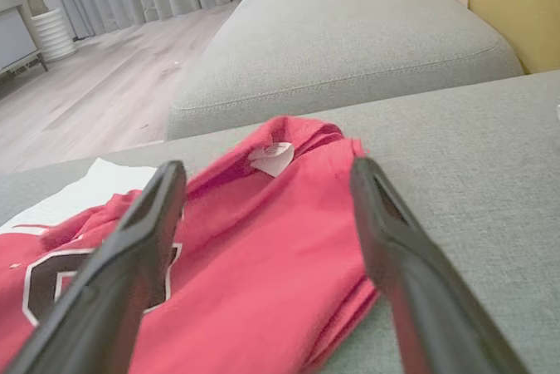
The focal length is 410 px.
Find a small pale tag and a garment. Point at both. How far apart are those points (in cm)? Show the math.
Small pale tag: at (270, 159), depth ≈ 29.7 cm
Garment: at (270, 292), depth ≈ 20.9 cm
Gap in the image plane ≈ 6.4 cm
Depth gap = 29.7 − 20.9 = 8.8 cm
Straight-line distance = √(gap in the image plane² + depth gap²) = √(6.4² + 8.8²) = 10.9 cm
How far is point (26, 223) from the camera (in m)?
0.330
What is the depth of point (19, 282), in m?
0.211
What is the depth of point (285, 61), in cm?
65.1
